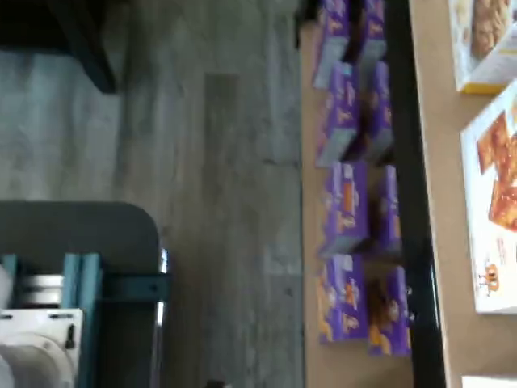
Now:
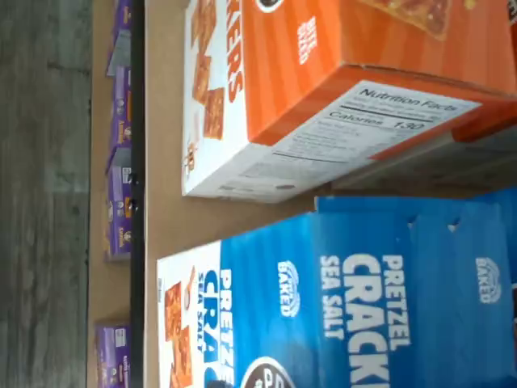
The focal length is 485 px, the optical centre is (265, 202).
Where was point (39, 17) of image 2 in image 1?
[256, 121]
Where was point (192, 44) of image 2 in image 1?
[483, 168]
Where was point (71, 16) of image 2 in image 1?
[281, 118]
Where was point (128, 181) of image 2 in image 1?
[351, 268]
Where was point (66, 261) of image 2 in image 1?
[283, 340]
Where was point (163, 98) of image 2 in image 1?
[448, 216]
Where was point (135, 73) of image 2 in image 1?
[406, 190]
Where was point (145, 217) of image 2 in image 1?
[441, 330]
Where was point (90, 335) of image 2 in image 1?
out of view
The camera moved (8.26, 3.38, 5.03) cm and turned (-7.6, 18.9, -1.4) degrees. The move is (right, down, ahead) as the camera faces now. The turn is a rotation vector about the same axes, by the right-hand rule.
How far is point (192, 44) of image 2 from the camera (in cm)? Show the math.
In image 1: (483, 168)
Lens distortion: small
Corrected for the turn = (483, 168) rotated by (7.6, -18.9, 1.4) degrees = (313, 111)
Parallax in x = 313 − 192 = 121 px
Pixels from centre = 313 − 265 = 48 px
Depth = (focal length × move right − pixels from centre × move ahead) ÷ parallax = (485 × 8.26 − 48 × 5.03) ÷ 121 = (4006.1 − 241.44) ÷ 121 = 3764.66 ÷ 121 = 31.1 cm
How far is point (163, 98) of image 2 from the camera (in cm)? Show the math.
In image 1: (448, 216)
Lens distortion: small
Corrected for the turn = (448, 216) rotated by (7.6, -18.9, 1.4) degrees = (281, 154)
Parallax in x = 281 − 163 = 118 px
Pixels from centre = 281 − 265 = 16 px
Depth = (focal length × move right − pixels from centre × move ahead) ÷ parallax = (485 × 8.26 − 16 × 5.03) ÷ 118 = (4006.1 − 80.48) ÷ 118 = 3925.62 ÷ 118 = 33.3 cm
